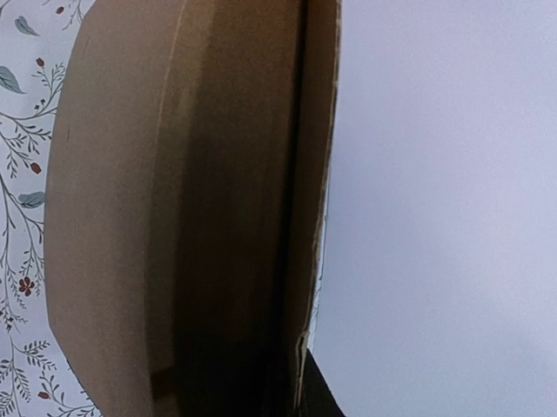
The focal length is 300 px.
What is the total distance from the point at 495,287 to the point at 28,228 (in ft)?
1.85

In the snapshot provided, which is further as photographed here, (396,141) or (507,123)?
(396,141)

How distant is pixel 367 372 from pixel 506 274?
11.72 inches

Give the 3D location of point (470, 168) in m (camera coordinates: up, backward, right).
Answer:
(0.060, -0.393, 0.295)

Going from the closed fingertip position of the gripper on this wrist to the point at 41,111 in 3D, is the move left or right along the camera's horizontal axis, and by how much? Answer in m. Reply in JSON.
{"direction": "left", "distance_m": 0.182}

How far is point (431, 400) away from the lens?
39.9 centimetres

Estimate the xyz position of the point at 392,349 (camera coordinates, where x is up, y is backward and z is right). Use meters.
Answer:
(-0.250, -0.453, 0.196)

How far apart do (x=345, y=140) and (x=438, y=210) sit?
20.6cm

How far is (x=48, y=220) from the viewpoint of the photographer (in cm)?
16.7

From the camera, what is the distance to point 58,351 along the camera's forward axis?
18.1 cm

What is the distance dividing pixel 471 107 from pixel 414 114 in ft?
0.32

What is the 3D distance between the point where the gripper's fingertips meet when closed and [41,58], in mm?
258

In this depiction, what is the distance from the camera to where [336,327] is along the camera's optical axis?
1.701ft

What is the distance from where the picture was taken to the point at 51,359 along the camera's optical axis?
175 mm

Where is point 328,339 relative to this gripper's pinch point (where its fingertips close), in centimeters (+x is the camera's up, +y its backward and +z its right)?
(-20.1, -43.3, 9.2)

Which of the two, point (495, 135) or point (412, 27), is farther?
point (412, 27)

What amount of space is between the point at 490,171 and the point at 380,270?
0.800ft

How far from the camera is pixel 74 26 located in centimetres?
17.3

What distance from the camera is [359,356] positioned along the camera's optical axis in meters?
0.49

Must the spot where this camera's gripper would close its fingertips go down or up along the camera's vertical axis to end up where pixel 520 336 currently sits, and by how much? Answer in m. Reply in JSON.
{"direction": "down", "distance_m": 0.150}

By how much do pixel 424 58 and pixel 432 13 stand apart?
3.96 inches

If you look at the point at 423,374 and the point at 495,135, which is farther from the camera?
the point at 423,374

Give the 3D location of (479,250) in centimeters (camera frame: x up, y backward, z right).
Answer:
(-6.7, -38.1, 30.6)

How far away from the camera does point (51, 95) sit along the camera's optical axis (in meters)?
0.17

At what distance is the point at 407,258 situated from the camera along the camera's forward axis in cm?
45.1
